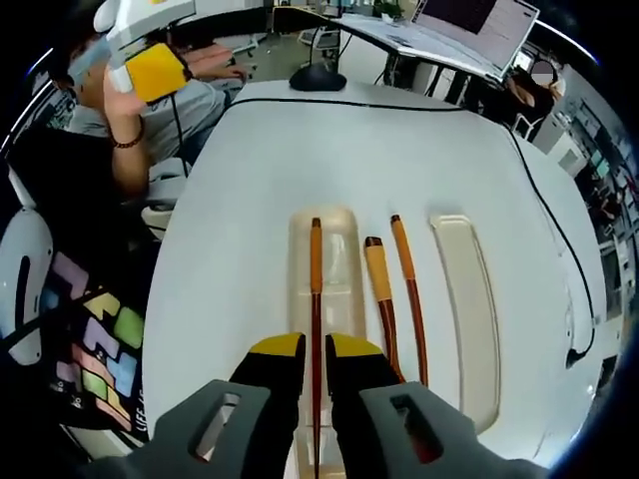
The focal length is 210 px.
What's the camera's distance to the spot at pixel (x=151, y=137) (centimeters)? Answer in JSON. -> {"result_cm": 42.9}
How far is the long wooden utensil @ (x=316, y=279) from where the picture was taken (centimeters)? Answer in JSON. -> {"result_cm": 15.8}
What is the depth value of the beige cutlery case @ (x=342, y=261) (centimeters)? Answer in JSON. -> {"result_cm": 16.8}
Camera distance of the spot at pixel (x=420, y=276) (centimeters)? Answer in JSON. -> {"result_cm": 16.4}
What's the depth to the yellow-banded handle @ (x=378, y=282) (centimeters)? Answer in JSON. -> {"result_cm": 15.7}
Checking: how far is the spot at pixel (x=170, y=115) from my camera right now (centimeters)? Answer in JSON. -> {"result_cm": 41.9}
